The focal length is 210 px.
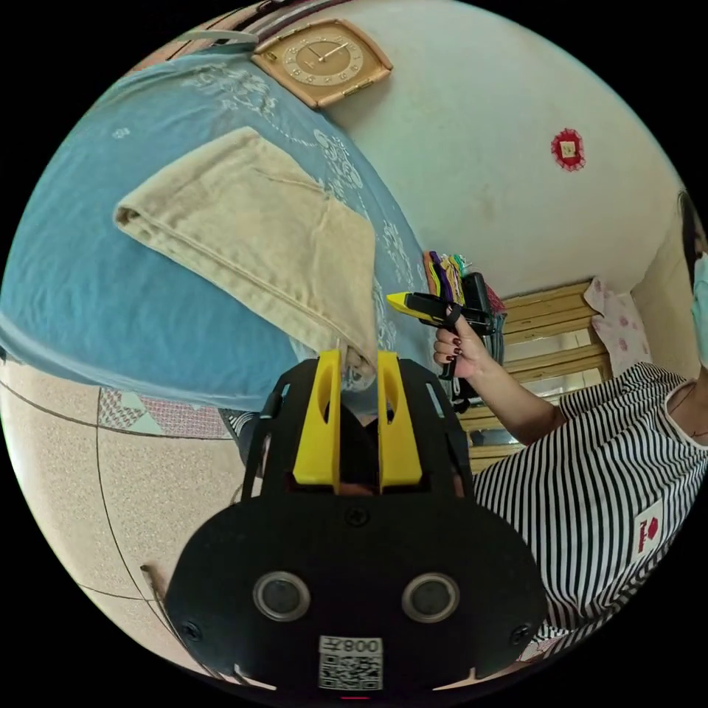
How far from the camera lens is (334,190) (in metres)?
0.445

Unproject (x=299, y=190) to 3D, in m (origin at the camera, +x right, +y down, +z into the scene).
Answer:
(-0.099, -0.290, 0.274)

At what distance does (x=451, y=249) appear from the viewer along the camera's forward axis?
1360mm

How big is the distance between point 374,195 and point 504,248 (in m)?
1.247

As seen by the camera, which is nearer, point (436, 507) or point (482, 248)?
point (436, 507)

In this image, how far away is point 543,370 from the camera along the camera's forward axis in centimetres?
158.0

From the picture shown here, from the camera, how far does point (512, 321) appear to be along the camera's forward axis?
1818 mm

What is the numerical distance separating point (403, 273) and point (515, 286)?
1722mm

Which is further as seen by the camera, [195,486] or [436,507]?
[195,486]

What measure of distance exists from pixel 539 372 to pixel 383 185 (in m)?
2.116

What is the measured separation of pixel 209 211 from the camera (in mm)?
150

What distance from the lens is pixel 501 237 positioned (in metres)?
1.159

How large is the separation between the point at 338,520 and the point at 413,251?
1.265 m

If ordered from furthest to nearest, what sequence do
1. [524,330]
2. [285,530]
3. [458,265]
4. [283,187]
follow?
1. [524,330]
2. [458,265]
3. [283,187]
4. [285,530]

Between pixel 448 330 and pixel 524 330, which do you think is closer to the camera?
pixel 448 330

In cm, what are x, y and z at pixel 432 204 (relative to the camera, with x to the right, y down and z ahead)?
(45.6, -95.4, 100.6)

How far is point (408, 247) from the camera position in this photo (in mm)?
986

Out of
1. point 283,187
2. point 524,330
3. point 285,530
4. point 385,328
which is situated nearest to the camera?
point 285,530

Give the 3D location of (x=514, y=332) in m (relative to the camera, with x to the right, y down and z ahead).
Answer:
(1.635, -0.290, 1.791)

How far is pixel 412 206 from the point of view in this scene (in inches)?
40.73

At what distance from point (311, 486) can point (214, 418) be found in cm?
80.1

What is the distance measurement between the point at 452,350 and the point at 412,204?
46.34 inches

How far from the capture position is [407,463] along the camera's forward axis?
0.066 metres
